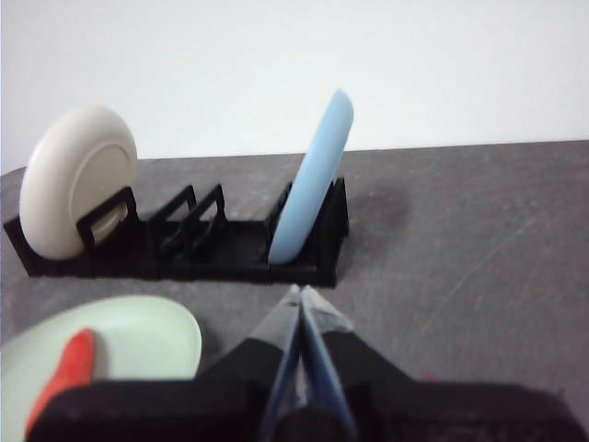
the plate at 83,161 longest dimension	0.174 m.
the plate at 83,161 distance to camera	0.457 m.
